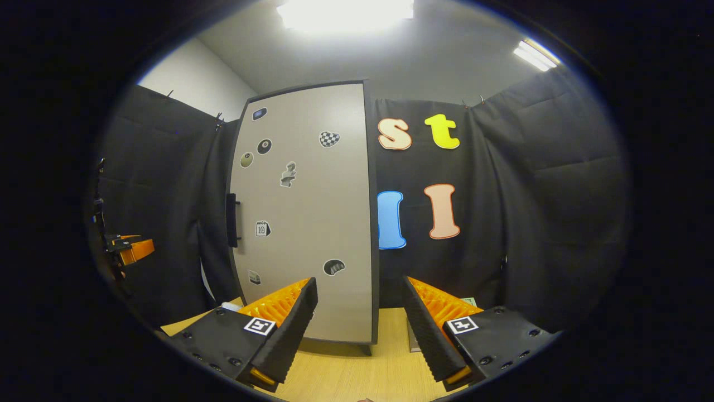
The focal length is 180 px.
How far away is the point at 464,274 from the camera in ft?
2.143

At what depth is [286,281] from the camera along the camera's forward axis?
35.6 centimetres

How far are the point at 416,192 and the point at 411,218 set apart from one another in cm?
13.9

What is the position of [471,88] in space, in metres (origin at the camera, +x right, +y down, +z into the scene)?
(0.724, -0.844, 0.717)

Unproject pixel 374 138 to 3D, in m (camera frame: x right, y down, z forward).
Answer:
(0.036, -0.161, 0.357)

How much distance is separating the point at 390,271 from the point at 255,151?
0.732 m

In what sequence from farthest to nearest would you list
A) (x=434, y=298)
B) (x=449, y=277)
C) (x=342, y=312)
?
(x=449, y=277)
(x=342, y=312)
(x=434, y=298)

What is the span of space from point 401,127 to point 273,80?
1878 millimetres

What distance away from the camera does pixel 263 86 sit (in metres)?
1.562

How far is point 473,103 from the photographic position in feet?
2.586

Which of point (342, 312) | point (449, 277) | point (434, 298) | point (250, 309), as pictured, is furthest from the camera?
point (449, 277)

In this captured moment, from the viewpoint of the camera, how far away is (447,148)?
79.8cm

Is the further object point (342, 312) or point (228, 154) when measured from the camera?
point (228, 154)

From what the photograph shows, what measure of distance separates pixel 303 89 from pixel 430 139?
2.273 ft

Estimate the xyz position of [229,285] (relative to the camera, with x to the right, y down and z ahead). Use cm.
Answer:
(-64.8, 45.8, 63.8)

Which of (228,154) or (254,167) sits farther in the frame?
(228,154)

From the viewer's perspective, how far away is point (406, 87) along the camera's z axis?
0.967m

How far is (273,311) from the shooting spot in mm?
85

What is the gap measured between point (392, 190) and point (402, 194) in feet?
0.165

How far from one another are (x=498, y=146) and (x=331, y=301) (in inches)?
38.75

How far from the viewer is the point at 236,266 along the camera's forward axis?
1.209 feet

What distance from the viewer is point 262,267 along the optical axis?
361mm

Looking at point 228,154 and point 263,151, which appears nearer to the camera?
point 263,151
